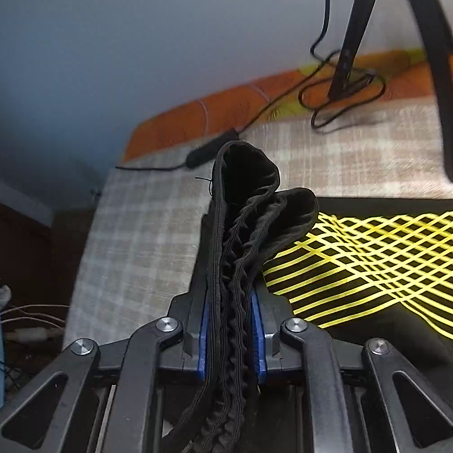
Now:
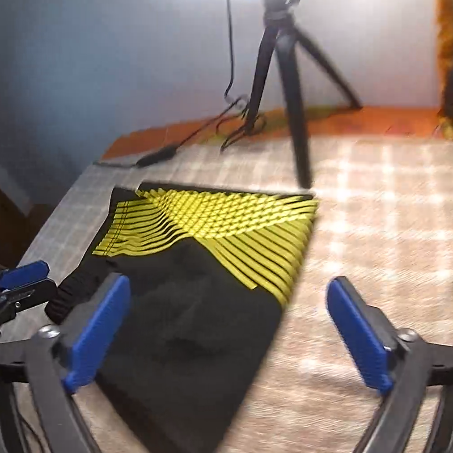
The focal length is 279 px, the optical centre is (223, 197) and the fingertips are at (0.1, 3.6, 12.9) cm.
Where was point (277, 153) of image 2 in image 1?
[399, 126]
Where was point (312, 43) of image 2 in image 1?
out of view
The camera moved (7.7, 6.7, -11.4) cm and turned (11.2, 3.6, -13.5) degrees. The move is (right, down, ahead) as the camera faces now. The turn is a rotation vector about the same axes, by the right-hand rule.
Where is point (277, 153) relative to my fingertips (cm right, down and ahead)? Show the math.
In image 1: (399, 126)
Lens distortion: too large to triangulate
Depth by eye ≈ 32.3 cm
Right of the camera ≈ 6.5 cm
Down from the camera ≈ -5.3 cm
From the fingertips = (right, down, depth) - fingertips = (6.5, -5.3, 32.3) - (0.1, 3.6, 12.9) = (6.4, -8.9, 19.4) cm
Is that point where the fingertips would close? no
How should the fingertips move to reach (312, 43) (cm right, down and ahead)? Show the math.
In image 1: out of view, so can't triangulate
Depth by eye ≈ 25.8 cm
Right of the camera ≈ 9.7 cm
Down from the camera ≈ -16.8 cm
From the fingertips = (right, down, depth) - fingertips = (9.7, -16.8, 25.8) - (0.1, 3.6, 12.9) = (9.6, -20.4, 12.9) cm
Is that point where the fingertips would close? no
